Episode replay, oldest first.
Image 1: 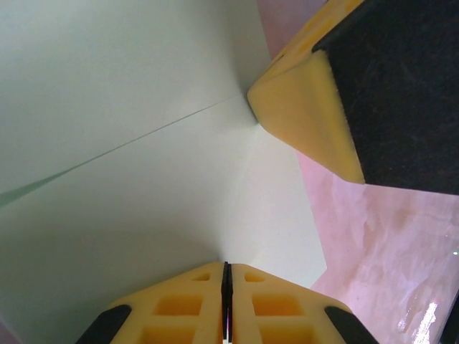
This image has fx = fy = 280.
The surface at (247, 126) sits 3.7 inches from the camera.
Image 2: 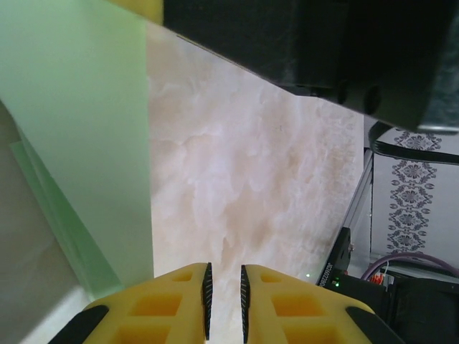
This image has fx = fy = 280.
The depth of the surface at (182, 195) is 5.1 inches.
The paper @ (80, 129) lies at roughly 3.5 inches from the camera.
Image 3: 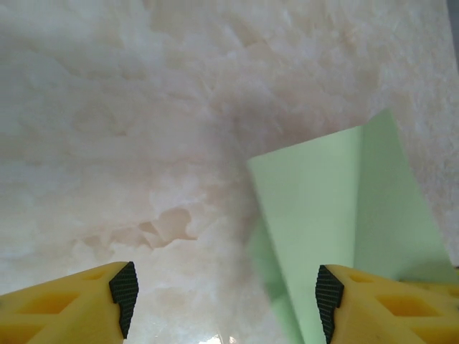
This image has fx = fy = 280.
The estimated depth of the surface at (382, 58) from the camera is 15.6 inches.
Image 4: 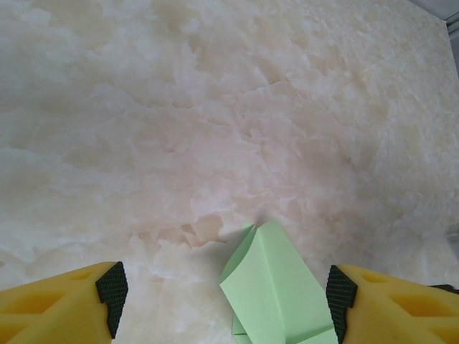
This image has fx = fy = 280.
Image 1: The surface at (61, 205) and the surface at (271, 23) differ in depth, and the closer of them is the surface at (61, 205).
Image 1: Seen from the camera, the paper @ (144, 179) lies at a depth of 3.0 inches.
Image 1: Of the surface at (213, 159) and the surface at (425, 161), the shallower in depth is the surface at (425, 161).
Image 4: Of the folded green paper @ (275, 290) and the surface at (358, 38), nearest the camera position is the folded green paper @ (275, 290).
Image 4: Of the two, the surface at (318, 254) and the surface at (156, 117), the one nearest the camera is the surface at (156, 117).
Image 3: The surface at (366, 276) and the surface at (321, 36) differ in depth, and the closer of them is the surface at (366, 276).
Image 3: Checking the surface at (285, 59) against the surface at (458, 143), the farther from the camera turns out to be the surface at (458, 143).
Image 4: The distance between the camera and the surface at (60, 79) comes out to 8.6 inches.
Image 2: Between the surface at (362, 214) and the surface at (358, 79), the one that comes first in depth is the surface at (358, 79).
